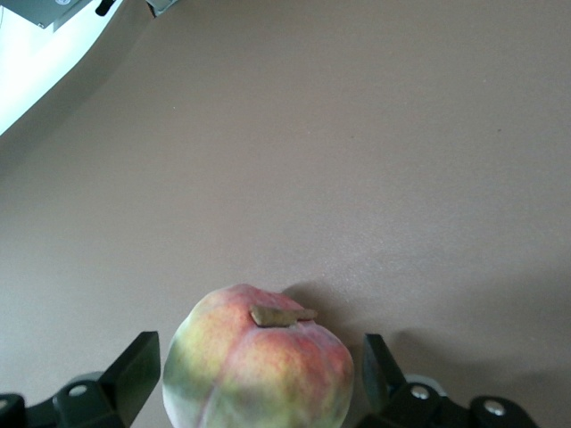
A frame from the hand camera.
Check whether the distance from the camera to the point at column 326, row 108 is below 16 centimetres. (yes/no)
No
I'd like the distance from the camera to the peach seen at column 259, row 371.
Approx. 12.1 centimetres
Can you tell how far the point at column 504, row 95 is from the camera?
Approx. 15.9 centimetres
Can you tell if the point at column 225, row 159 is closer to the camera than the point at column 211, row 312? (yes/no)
No
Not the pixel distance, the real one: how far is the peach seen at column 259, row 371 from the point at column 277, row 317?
Approx. 2.5 centimetres
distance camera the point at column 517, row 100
Approx. 15.6 centimetres
